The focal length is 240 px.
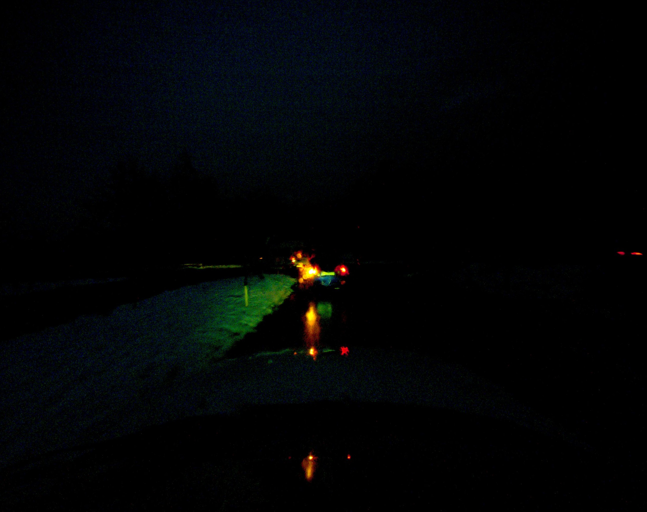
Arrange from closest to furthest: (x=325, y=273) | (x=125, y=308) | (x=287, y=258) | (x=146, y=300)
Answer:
(x=125, y=308)
(x=146, y=300)
(x=325, y=273)
(x=287, y=258)

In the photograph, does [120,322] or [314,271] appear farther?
[314,271]

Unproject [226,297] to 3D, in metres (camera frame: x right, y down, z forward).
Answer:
(-3.25, 1.34, 7.75)

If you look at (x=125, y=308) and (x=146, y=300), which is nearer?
(x=125, y=308)

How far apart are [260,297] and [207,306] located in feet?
5.99

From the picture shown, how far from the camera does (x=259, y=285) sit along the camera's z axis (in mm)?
10560

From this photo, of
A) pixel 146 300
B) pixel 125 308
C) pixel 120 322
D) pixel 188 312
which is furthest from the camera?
pixel 146 300

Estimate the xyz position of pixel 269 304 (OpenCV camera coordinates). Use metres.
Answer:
(-1.72, 1.45, 7.16)

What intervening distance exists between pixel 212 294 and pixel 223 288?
1.40 metres

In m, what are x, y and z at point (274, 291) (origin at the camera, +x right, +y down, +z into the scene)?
(-2.02, 1.38, 9.17)

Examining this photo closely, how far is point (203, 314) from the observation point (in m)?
5.53

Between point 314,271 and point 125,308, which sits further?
point 314,271

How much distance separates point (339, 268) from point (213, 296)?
462 cm

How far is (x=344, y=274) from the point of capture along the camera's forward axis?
971 cm

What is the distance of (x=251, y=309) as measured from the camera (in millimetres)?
6303

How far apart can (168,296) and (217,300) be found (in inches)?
80.9

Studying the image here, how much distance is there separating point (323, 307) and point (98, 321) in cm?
639

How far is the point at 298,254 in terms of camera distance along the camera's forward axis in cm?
1963

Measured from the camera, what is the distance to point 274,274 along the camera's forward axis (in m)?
16.8

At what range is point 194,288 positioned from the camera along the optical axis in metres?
9.69

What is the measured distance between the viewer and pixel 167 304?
6.72 metres

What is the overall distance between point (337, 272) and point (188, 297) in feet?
17.0

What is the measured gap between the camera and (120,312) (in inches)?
227
